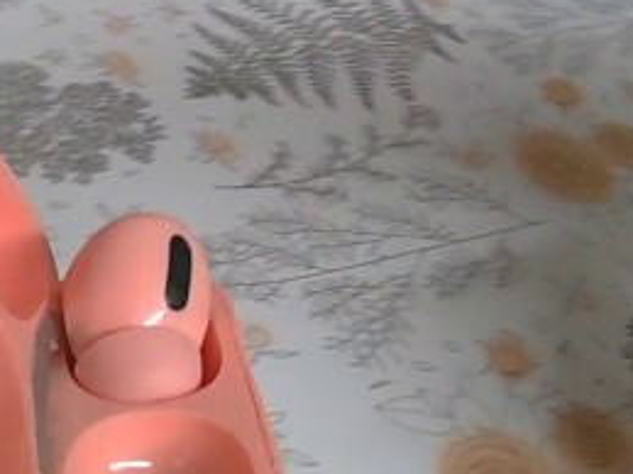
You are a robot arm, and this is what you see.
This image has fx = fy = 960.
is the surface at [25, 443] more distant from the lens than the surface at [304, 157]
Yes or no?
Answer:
No.
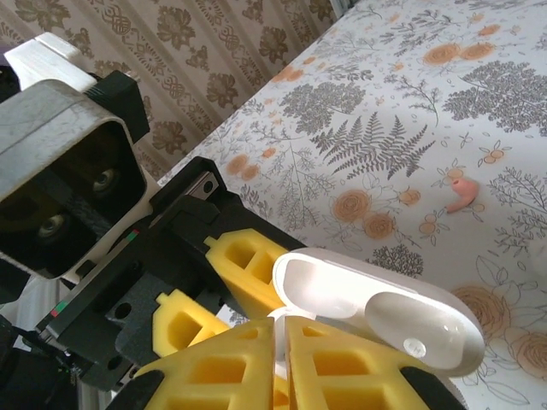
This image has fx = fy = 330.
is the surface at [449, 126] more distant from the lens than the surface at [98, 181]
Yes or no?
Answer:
Yes.
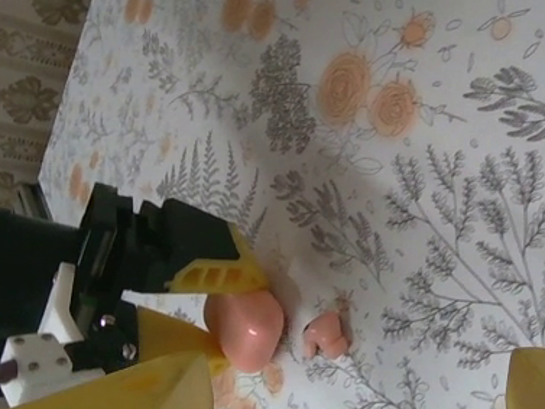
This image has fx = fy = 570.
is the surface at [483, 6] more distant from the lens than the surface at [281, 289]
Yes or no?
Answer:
No.
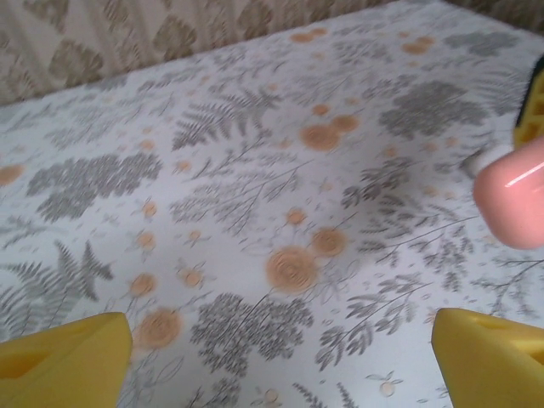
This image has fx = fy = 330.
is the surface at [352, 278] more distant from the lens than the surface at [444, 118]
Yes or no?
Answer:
No.
